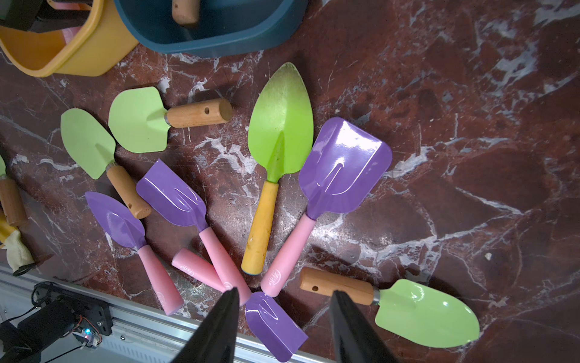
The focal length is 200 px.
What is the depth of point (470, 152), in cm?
18.4
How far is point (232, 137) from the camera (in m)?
0.242
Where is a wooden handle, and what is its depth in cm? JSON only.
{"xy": [208, 112], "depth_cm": 21.1}
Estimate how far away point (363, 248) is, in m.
0.233
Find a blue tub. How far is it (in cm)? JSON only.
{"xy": [270, 18], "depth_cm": 14.2}
